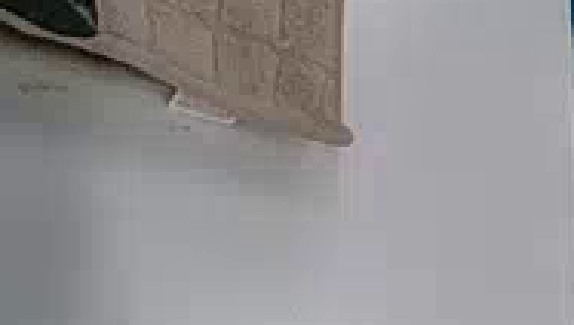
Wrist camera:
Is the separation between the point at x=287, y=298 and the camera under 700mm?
yes

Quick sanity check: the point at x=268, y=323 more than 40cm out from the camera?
no

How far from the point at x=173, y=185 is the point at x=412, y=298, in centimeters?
13.2cm

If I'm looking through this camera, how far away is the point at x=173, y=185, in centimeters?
25.4cm

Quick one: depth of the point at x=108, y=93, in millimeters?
245mm

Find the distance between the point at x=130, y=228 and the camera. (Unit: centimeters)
24.0cm

